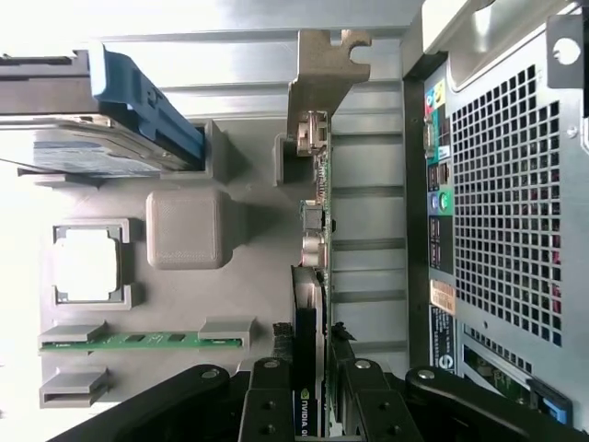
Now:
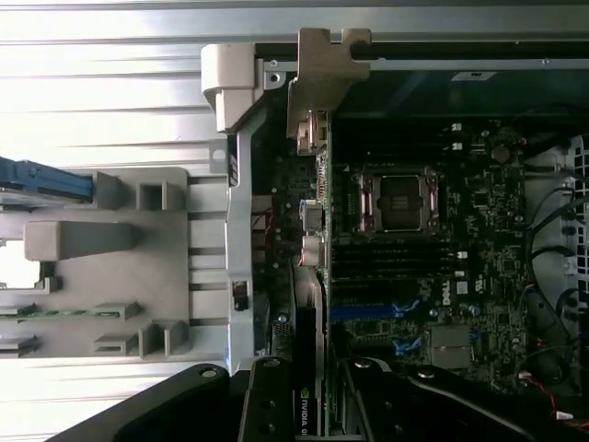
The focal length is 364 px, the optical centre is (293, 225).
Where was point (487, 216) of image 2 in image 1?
out of view
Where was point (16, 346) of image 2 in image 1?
[87, 389]
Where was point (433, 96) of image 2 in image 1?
out of view
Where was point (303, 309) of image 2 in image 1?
on the gripper
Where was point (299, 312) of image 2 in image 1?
on the gripper
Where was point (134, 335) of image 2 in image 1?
hidden
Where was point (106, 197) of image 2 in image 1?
[218, 163]
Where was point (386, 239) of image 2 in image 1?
out of view
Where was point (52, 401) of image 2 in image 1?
out of view
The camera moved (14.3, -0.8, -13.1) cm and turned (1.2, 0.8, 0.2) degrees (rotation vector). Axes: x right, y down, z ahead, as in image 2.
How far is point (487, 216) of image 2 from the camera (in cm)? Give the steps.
Match in image 1: out of view, so can't triangulate
Estimated depth: about 39.7 cm
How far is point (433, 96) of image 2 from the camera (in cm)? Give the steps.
Match in image 1: out of view, so can't triangulate
Estimated depth: about 33.1 cm
